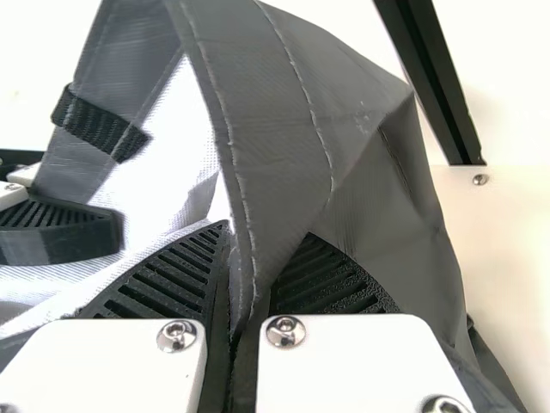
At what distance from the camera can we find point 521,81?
10.55 inches

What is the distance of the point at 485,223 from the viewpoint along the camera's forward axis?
0.350 m

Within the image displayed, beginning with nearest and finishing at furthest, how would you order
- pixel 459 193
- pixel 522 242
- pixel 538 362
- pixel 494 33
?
1. pixel 494 33
2. pixel 538 362
3. pixel 522 242
4. pixel 459 193

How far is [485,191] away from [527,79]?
0.134 metres

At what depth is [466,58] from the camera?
0.269 metres

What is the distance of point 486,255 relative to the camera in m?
0.335

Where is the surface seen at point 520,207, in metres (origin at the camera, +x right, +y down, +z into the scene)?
(0.247, 0.002, 0.337)

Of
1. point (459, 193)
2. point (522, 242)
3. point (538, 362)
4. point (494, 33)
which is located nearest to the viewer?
point (494, 33)

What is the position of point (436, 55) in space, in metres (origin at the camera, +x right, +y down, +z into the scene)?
(0.133, -0.124, 0.277)

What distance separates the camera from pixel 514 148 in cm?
33.7

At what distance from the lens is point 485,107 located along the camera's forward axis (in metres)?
0.306

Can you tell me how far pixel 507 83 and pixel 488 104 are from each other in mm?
28

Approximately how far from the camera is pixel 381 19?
26.7 cm

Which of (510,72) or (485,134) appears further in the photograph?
(485,134)

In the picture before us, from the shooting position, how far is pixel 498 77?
0.894 feet

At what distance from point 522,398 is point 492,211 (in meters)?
0.173

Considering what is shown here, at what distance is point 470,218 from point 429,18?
212 mm

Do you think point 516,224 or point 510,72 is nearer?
point 510,72

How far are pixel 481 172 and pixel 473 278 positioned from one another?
12.3 cm

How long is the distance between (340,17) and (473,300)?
28.8cm

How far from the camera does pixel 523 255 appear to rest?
316mm

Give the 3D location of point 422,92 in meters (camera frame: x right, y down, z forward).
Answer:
(0.140, -0.108, 0.320)

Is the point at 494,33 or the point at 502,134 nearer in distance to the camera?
the point at 494,33
